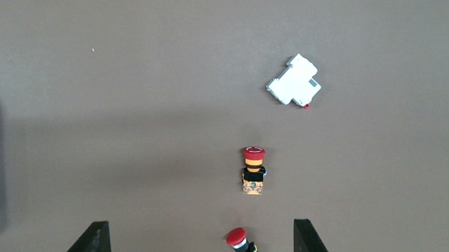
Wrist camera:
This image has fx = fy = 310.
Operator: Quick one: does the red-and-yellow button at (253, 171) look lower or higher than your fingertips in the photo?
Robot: higher
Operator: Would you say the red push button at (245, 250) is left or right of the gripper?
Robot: right
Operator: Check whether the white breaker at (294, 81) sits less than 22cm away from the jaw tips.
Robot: no
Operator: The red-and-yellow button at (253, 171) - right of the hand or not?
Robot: yes
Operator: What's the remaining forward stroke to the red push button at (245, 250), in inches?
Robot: 14.3in
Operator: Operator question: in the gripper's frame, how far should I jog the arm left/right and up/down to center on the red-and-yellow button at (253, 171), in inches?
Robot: 2.6in to the right, 3.3in down
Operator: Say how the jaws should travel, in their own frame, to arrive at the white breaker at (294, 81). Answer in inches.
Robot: 5.2in to the right, 2.7in up, 14.0in forward
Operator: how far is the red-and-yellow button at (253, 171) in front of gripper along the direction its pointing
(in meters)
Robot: 0.362m
